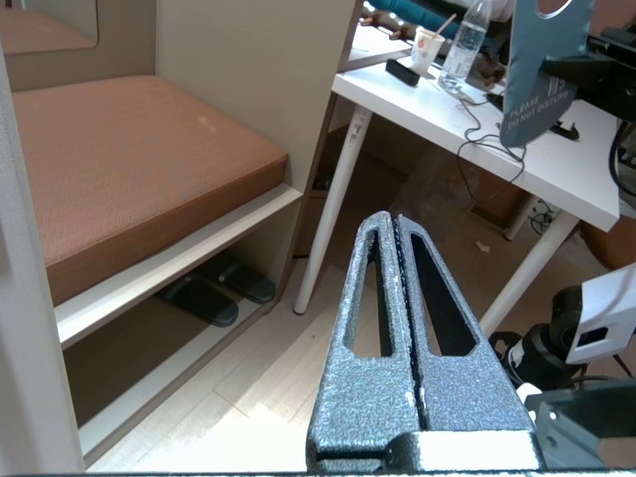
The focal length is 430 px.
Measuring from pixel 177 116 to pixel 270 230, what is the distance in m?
0.360

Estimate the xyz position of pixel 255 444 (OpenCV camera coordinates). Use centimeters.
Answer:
(-14.7, 48.5, 101.5)

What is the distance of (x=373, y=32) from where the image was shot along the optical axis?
3.796 feet

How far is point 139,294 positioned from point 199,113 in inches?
20.24

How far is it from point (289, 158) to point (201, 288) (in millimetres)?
445

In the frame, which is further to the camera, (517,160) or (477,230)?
(477,230)

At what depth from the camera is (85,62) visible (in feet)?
3.305

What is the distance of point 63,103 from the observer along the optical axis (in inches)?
37.32

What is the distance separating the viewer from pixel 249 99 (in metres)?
1.020

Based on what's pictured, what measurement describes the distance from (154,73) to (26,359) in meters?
0.913

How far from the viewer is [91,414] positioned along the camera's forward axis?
36.23 inches

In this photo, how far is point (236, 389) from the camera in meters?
1.104

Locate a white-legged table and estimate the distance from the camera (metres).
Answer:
[532,165], 0.771 metres

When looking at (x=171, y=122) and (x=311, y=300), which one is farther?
(x=311, y=300)

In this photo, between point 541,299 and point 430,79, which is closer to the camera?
point 430,79

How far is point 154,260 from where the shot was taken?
0.792 m

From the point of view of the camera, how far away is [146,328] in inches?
43.32

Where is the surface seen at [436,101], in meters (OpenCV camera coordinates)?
(0.254, -0.293, 0.911)
